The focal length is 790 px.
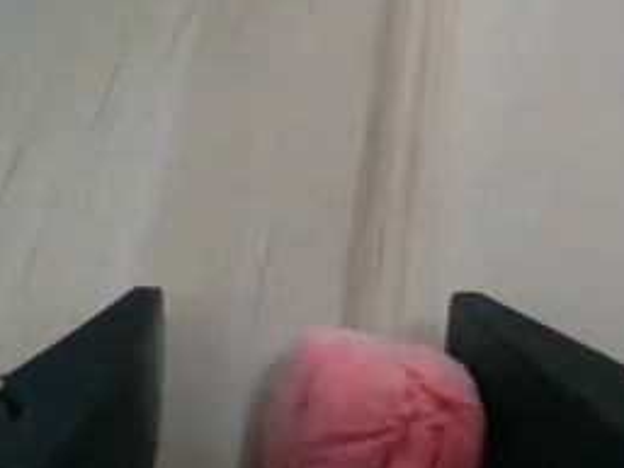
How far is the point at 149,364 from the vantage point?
91 millimetres

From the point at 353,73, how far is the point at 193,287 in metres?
0.042

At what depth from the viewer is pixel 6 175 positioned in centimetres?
10.4

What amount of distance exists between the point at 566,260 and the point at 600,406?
0.048 m

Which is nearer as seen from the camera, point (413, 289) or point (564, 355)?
point (564, 355)

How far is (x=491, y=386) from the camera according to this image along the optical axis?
9.4 centimetres

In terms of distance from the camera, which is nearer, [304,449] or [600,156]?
[304,449]

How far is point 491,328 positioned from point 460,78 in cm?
4.7

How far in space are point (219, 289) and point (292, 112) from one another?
30 millimetres

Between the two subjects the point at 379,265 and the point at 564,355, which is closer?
the point at 564,355

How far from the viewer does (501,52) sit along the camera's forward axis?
0.128 metres

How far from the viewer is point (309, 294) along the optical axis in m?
0.108

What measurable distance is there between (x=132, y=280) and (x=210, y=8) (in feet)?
0.148

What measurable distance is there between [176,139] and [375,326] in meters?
0.039

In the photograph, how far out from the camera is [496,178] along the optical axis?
4.79 inches

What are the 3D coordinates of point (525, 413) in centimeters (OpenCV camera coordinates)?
(2.2, 1.9, 8.7)

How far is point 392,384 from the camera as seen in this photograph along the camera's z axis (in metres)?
0.090

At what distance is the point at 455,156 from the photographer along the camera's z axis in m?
0.121

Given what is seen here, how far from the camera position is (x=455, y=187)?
0.119 meters

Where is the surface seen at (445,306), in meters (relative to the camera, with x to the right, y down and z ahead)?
(0.018, 0.010, 0.113)

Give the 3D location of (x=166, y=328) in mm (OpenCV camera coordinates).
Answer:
(-19, 12, 102)
